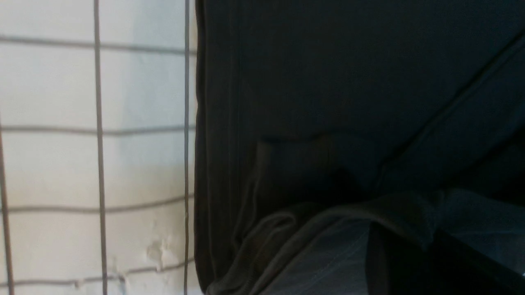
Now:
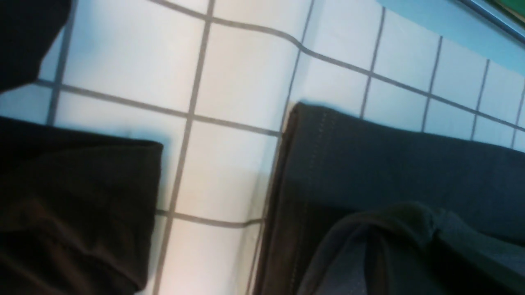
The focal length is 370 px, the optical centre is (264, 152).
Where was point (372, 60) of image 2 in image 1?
out of view
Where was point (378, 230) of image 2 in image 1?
on the gripper
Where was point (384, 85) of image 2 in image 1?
out of view
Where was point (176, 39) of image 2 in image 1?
out of view
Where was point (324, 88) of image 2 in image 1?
out of view
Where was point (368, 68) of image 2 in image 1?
out of view
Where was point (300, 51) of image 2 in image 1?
out of view
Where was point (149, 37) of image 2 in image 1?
out of view
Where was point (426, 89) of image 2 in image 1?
out of view
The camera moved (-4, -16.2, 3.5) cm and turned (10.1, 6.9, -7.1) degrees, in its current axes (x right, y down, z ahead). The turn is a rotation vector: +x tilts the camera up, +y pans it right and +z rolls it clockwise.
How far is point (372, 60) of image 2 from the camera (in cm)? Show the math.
Same point in image 1: out of view, so can't triangulate
Depth ≈ 18.3 cm
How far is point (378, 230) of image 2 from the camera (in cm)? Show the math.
Same point in image 1: it moves with the camera, so can't triangulate
Depth ≈ 10.9 cm
